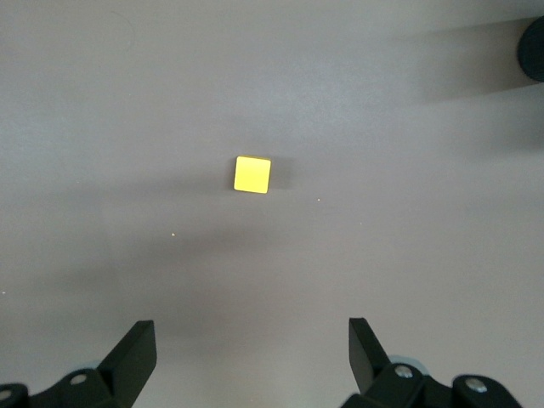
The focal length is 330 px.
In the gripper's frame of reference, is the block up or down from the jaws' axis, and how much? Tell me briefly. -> 6.8 centimeters up.
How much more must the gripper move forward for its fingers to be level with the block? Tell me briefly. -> Estimated 32.5 centimeters.
